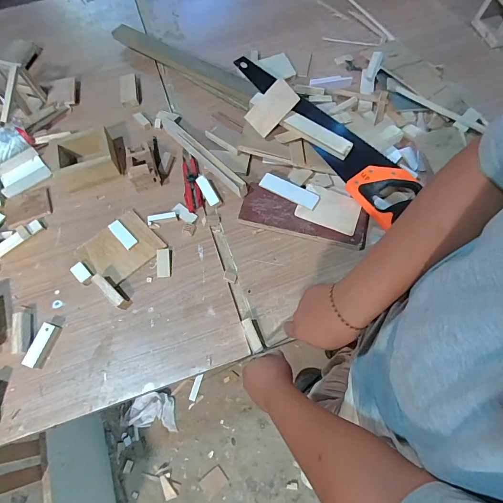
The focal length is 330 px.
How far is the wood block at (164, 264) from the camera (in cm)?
63.0
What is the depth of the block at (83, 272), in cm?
62.2
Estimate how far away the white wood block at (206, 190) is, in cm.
68.4
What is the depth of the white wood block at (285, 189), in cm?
65.9
